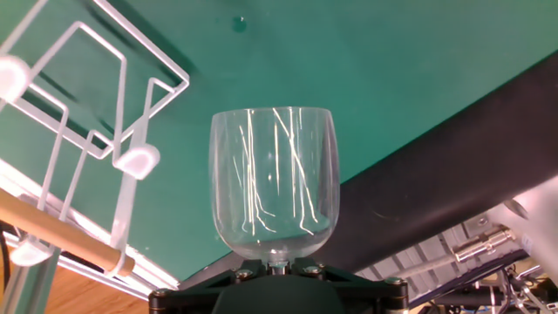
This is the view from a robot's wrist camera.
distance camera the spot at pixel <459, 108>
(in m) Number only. 0.468
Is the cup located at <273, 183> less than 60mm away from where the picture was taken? No
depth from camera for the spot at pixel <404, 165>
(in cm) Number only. 49.6
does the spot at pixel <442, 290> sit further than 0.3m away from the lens Yes
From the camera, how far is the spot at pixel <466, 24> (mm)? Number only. 401
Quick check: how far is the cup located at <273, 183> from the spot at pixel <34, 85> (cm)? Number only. 31.0
